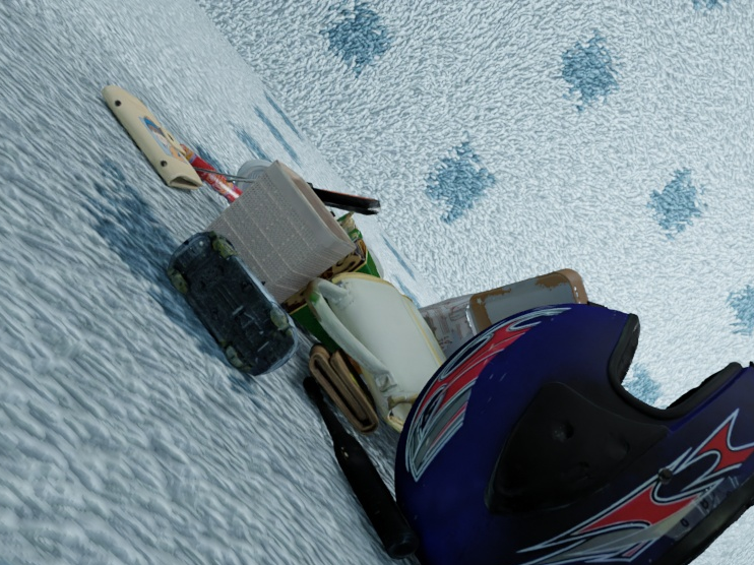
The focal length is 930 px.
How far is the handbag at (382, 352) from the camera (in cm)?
87.2
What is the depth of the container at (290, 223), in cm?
83.7
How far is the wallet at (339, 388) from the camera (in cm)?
85.9
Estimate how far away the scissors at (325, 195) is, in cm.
104.9
